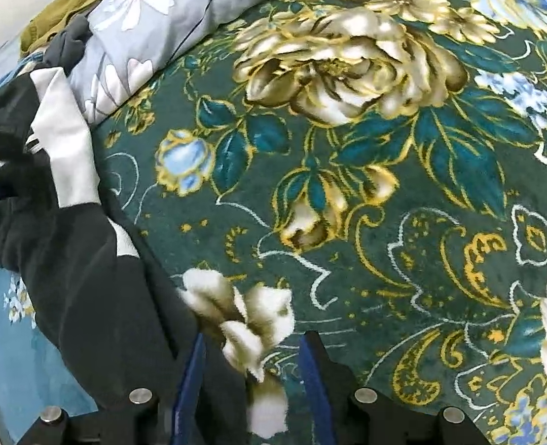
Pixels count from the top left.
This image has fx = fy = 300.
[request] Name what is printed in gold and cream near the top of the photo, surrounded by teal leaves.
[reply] A large flower
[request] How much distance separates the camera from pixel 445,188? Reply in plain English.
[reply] Looks like 203 mm.
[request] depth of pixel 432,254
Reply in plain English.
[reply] It's 198 mm away.
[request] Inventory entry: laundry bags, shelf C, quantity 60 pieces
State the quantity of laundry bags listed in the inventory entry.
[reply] The entry lists 60 pieces.
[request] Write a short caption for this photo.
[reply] Clothing on a floral blanket
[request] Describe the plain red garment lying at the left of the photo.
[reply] The garment at the left isn't plain red; it's black with white panels.
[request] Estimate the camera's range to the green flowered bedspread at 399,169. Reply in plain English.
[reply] Maybe 219 mm.
